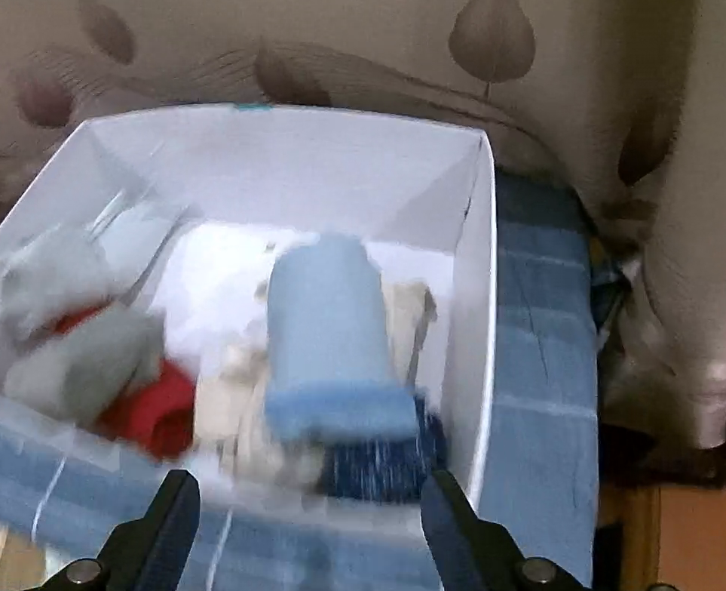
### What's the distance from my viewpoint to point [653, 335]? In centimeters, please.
around 29.7 centimeters

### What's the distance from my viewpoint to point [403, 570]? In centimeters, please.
around 22.1 centimeters

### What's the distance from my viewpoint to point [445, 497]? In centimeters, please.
around 9.7 centimeters

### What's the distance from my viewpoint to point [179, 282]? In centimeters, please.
around 33.9 centimeters

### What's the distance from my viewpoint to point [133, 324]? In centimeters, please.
around 22.9 centimeters

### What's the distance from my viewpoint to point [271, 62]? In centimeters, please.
around 30.7 centimeters

